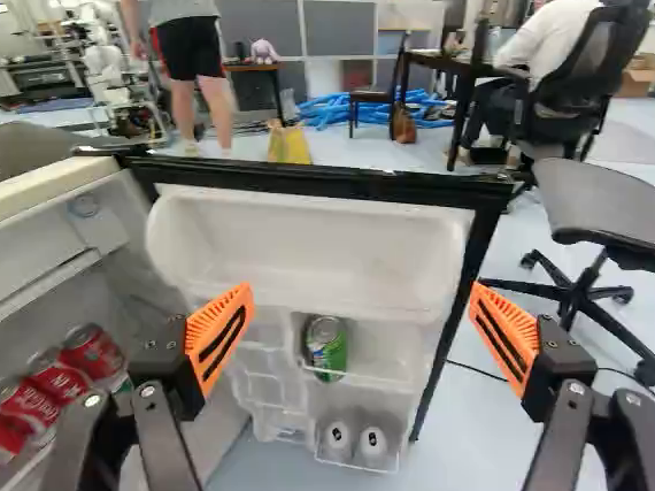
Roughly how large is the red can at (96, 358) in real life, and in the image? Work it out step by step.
Actual size ~ 11.0 cm
Endpoints: (70, 332), (113, 375)
Size in pixels = sqrt((113 - 70)**2 + (375 - 332)**2) = 61 px
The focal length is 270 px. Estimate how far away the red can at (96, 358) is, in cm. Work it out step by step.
Distance = focal length * actual size / size in pixels = 270 * 11.0 / 61 = 48.7 cm
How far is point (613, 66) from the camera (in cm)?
129.3
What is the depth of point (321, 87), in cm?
331.7
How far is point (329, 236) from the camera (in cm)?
35.4
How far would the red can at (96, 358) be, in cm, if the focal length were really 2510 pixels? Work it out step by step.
Distance = focal length * actual size / size in pixels = 2510 * 11.0 / 61 = 452.6 cm
